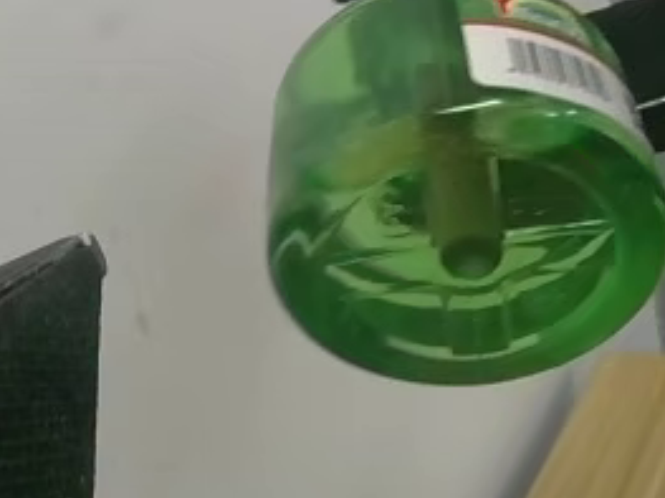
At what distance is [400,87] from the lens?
10.6 cm

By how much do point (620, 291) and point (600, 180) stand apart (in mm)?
17

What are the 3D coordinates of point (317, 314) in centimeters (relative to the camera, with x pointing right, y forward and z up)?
(-0.2, 12.0, -0.7)

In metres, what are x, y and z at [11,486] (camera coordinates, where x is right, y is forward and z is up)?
(-0.025, 0.079, -0.018)

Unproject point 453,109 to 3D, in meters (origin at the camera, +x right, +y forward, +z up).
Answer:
(0.012, 0.101, 0.014)

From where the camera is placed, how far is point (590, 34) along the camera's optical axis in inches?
4.53

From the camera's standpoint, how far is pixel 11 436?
0.081m

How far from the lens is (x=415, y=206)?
11.1 centimetres

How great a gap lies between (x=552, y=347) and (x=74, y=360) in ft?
0.196

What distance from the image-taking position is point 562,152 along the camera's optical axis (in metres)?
0.107

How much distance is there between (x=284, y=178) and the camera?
112 mm

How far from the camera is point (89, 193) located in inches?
10.20

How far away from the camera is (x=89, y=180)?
0.259 m

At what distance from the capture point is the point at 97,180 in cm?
26.2
